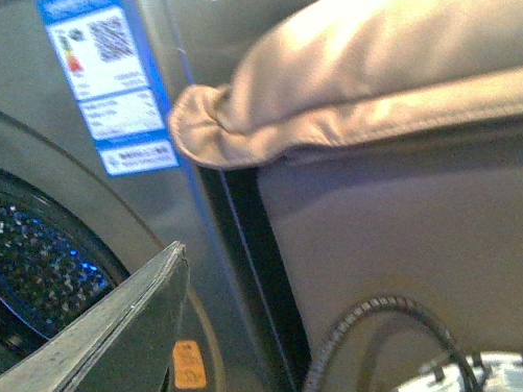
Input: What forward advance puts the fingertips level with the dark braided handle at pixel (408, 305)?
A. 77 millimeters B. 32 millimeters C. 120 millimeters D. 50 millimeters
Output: C. 120 millimeters
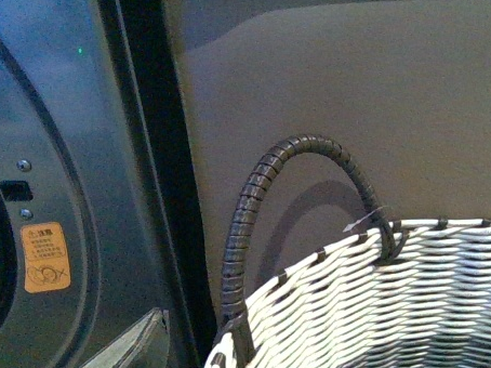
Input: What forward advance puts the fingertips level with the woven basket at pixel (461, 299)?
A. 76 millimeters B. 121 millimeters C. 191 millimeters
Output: C. 191 millimeters
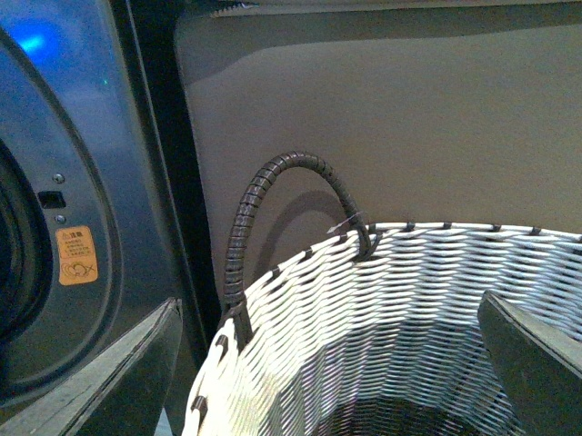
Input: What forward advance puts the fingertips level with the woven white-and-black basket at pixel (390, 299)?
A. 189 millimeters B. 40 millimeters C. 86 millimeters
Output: A. 189 millimeters
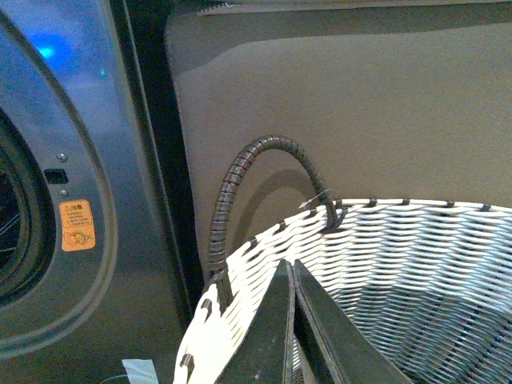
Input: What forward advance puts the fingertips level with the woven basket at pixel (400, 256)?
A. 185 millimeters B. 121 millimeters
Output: A. 185 millimeters
